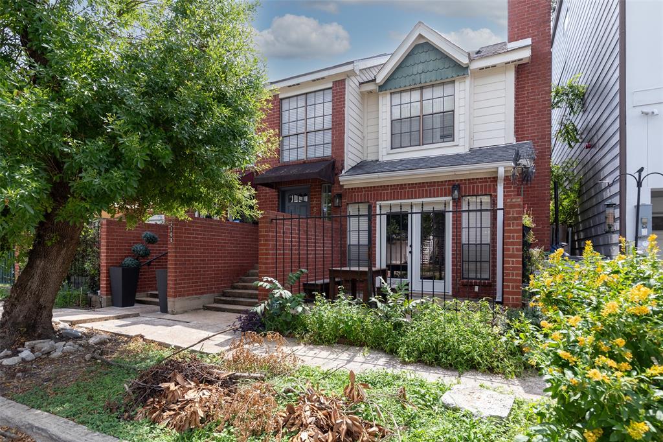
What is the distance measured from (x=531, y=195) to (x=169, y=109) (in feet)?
24.0

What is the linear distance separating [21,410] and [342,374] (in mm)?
2821

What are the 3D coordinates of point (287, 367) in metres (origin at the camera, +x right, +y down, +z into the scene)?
(-0.45, 1.50, 3.69)

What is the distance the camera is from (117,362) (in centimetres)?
415

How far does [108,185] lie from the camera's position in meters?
3.54

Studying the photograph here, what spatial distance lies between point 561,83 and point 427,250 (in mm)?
9946

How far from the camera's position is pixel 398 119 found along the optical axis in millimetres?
9164

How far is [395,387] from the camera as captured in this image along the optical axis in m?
3.26

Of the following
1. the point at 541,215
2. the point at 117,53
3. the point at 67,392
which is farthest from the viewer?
the point at 541,215

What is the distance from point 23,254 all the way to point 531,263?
7538 millimetres

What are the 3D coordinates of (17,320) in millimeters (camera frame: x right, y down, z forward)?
(-4085, 1294, 4695)

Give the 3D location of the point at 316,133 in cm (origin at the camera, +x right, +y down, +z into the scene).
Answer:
(-41, -236, 972)

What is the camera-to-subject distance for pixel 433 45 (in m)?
8.62

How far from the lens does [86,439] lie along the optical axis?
2.57m

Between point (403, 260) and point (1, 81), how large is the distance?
7.35 m

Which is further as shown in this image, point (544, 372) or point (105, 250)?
point (105, 250)

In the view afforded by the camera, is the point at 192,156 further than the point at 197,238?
No

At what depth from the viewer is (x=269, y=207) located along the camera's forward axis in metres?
10.3

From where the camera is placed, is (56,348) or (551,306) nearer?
(551,306)

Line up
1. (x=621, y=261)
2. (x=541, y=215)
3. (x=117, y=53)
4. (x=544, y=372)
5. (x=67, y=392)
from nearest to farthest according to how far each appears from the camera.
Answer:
(x=544, y=372)
(x=621, y=261)
(x=67, y=392)
(x=117, y=53)
(x=541, y=215)

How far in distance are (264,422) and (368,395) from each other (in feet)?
2.88

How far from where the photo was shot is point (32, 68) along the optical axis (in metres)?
4.30

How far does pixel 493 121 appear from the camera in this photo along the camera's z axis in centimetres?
827
